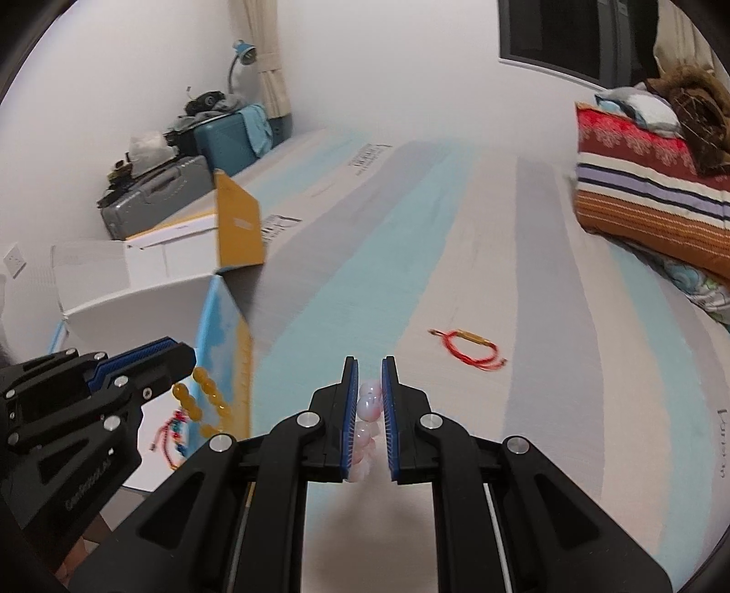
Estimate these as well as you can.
In this picture, how far from the camera is the spot at pixel (580, 173) in cm?

~57 cm.

Is the spot at pixel (512, 227) located more distant from the camera compared to the spot at pixel (189, 195)? Answer yes or no.

No.

Give me the depth of the spot at pixel (544, 263). [cm]

~48 cm.

How much distance separates the camera from the spot at pixel (242, 322) in cm?

~33 cm.

How far away from the viewer does the spot at pixel (150, 174) sit in cm?

~71 cm.

How much distance separates the camera from the spot at pixel (314, 170) in cm?

~87 cm.

Give me the direct distance from the spot at pixel (314, 170) to the spot at pixel (512, 227). [cm]

~65 cm.

What's the 3D distance the spot at pixel (150, 174) to the spot at pixel (544, 263) in cm?

~123 cm.

